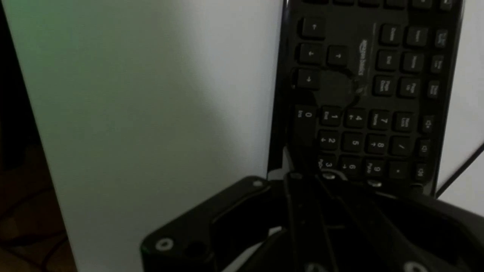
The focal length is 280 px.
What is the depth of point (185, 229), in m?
0.092
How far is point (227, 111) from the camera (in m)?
0.226
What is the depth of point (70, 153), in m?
0.221
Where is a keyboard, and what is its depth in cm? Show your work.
Location: (355, 143)
Edge pixels: (277, 73), (449, 97)
Size in the image = √((449 − 277)² + (97 − 73)²) = 174 px
Actual size ≈ 13.4 cm
Depth = focal length × actual size / size in the image = 280 × 13.4 / 174 = 21.6 cm
